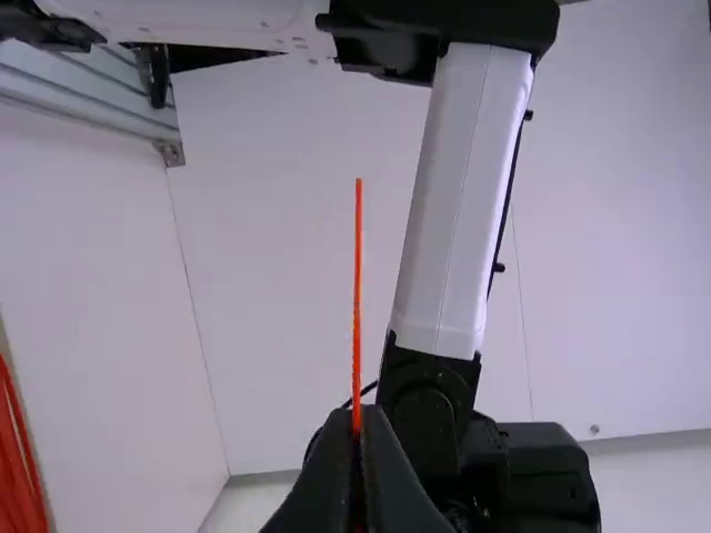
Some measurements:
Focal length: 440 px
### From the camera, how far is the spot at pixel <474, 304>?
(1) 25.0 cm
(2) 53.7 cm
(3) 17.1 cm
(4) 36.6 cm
(1) 25.0 cm

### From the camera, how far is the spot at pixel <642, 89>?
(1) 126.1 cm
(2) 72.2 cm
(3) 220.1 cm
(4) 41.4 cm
(2) 72.2 cm

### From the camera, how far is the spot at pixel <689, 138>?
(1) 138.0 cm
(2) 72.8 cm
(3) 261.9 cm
(2) 72.8 cm

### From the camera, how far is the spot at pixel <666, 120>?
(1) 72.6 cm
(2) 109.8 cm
(1) 72.6 cm

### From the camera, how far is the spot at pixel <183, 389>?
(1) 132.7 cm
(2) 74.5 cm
(2) 74.5 cm

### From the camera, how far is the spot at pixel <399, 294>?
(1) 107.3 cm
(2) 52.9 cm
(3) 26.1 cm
(3) 26.1 cm

